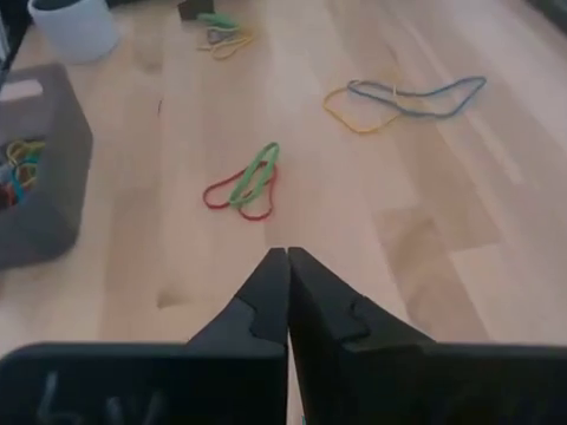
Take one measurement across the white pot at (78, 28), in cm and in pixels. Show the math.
Physical size ≈ 9.7 cm
Edges: (43, 31), (117, 31)
Size in the image = 117 - 43 = 74 px
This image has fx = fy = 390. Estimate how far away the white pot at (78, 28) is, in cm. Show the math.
Depth = focal length × physical size / size in the image = 390 × 9.7 / 74 = 51.1 cm
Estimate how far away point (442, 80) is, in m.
0.422
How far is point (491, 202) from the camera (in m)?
0.321
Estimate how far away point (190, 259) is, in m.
0.324
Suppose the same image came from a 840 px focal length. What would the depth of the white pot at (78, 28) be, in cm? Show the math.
Depth = focal length × physical size / size in the image = 840 × 9.7 / 74 = 110.1 cm
